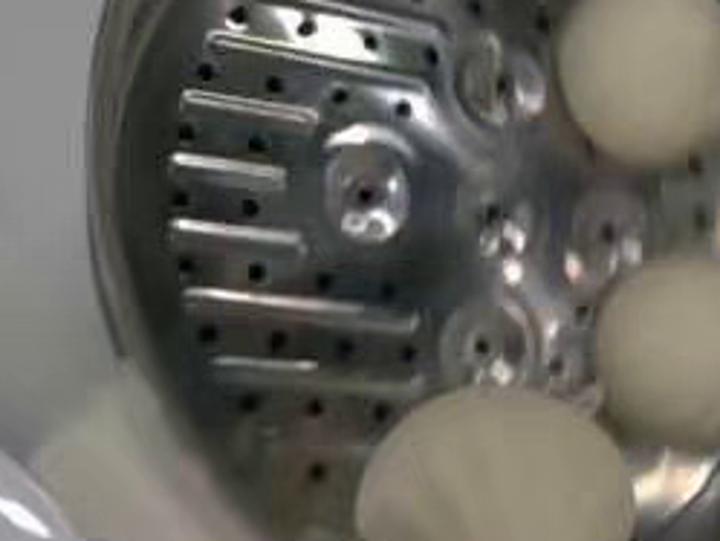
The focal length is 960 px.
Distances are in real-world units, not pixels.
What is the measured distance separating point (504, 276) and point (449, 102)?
0.07m

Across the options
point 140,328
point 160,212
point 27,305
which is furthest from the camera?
point 27,305

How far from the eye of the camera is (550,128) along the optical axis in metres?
0.38

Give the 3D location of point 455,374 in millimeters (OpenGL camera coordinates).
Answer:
(37, -40, -362)

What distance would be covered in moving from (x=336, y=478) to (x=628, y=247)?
0.496 feet

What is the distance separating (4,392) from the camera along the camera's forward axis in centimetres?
46.4

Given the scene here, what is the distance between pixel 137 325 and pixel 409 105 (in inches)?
5.85

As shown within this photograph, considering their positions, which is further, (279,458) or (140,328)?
(279,458)

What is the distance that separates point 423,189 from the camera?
36.7 centimetres

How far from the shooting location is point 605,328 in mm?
368

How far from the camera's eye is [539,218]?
1.238 feet

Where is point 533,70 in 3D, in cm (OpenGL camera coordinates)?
(7.0, 7.9, -38.4)

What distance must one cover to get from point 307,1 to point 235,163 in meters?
0.07

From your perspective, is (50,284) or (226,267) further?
(50,284)

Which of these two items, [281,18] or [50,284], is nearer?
[281,18]

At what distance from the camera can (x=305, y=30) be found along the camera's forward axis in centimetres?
36.3

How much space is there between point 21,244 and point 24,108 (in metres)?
0.07

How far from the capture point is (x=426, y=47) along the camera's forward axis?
374mm

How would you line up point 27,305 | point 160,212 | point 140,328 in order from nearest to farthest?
point 140,328
point 160,212
point 27,305

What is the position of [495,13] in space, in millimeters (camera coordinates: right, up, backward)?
(55, 101, -383)

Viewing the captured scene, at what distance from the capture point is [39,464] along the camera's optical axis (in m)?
0.28

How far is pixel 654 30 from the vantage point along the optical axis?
35.5 centimetres

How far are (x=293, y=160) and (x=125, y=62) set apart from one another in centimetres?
9.0
